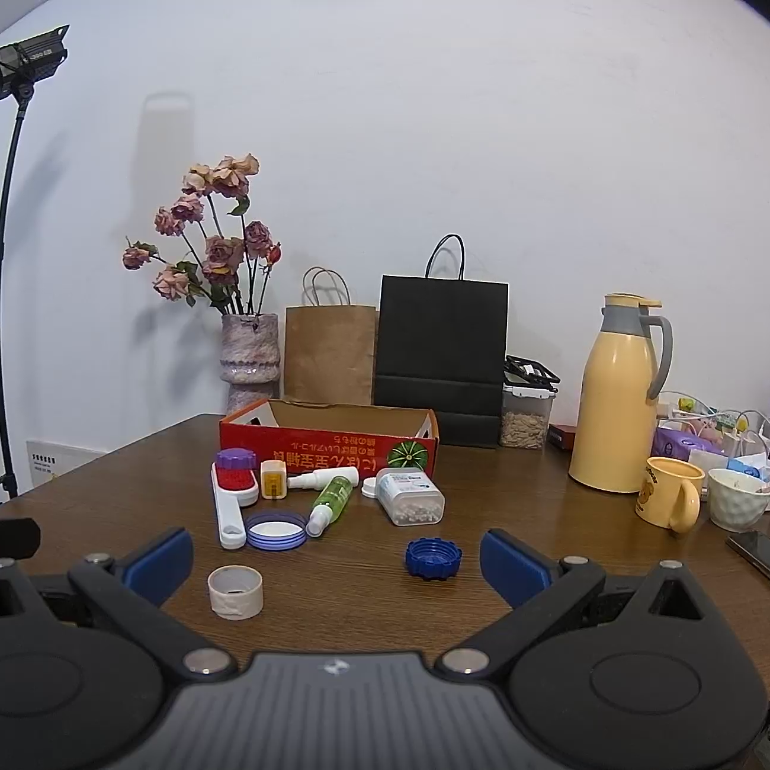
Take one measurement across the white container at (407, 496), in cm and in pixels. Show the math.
True size ~ 8.1 cm
Opposite edges: (376, 496), (443, 496)
Size in the image = 443 - 376 = 67 px
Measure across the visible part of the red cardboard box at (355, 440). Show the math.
True size ~ 32.1 cm
Opposite edges: (219, 432), (437, 446)
Size in the image = sqrt((437 - 219)**2 + (446 - 432)**2) = 218 px
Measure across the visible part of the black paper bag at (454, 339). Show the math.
True size ~ 24.9 cm
Opposite edges: (377, 334), (505, 343)
Size in the image = sqrt((505 - 377)**2 + (343 - 334)**2) = 128 px
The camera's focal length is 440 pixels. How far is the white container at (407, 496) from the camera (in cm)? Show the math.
Depth = focal length * true size / size in the image = 440 * 8.1 / 67 = 53.2 cm
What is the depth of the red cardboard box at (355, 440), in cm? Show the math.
Depth = focal length * true size / size in the image = 440 * 32.1 / 218 = 64.8 cm
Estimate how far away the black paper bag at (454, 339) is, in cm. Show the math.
Depth = focal length * true size / size in the image = 440 * 24.9 / 128 = 85.6 cm
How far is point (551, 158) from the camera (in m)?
0.764
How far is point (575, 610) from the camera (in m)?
0.069
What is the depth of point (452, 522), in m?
0.502
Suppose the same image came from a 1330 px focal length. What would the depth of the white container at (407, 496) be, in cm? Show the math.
Depth = focal length * true size / size in the image = 1330 * 8.1 / 67 = 160.8 cm
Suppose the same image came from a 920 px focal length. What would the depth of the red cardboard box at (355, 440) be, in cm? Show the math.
Depth = focal length * true size / size in the image = 920 * 32.1 / 218 = 135.5 cm
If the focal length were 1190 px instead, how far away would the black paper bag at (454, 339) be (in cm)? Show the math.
Depth = focal length * true size / size in the image = 1190 * 24.9 / 128 = 231.5 cm
